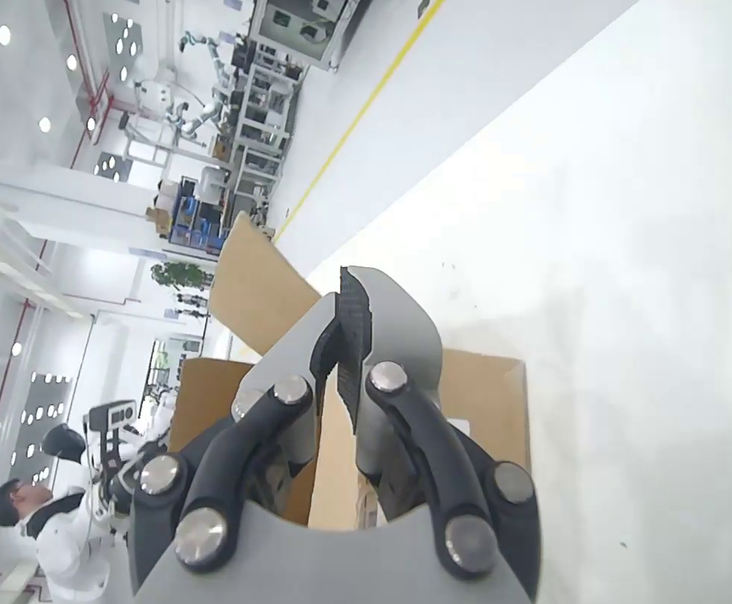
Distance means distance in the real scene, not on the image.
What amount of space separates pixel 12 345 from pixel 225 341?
768.1 centimetres

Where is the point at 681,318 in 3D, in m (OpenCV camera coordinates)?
(0.194, 0.010, 0.218)

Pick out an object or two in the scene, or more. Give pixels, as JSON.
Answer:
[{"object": "box", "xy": [477, 399]}]

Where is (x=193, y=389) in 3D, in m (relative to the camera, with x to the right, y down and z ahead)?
(-0.223, 0.112, 0.444)

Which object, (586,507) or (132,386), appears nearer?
(586,507)

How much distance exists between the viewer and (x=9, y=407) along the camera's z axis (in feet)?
20.626

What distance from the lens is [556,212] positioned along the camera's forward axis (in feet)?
1.024

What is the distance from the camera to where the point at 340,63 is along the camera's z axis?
326.0 cm

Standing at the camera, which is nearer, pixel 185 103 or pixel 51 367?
pixel 185 103

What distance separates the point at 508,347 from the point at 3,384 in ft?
31.682

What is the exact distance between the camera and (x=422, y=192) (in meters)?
0.519

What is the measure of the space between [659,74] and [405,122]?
74.56 inches

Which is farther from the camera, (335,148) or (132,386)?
(132,386)

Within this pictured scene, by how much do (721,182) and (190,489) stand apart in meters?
0.303

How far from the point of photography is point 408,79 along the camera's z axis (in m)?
1.982

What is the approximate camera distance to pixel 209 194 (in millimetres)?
5610

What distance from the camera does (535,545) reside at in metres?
0.064

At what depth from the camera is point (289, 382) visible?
84mm
